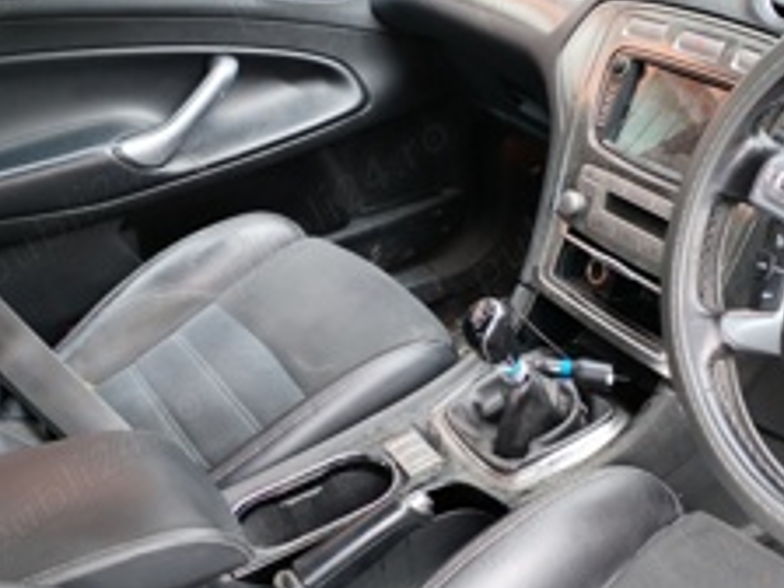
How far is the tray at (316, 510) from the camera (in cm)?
97.2
